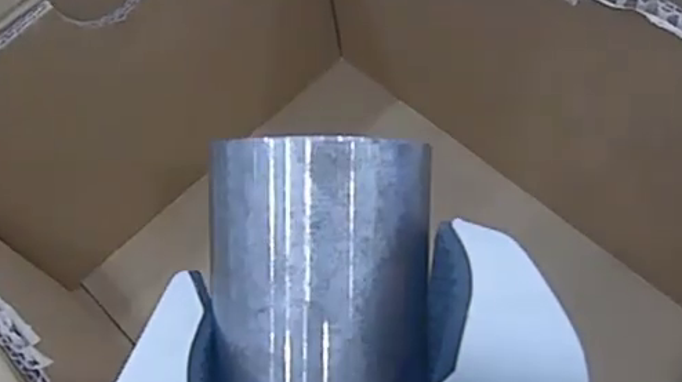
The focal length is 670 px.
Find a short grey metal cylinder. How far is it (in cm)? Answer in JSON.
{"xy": [316, 225], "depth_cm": 10.1}
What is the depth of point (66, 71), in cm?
29.8
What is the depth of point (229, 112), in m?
0.39
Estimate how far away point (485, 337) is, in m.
0.10
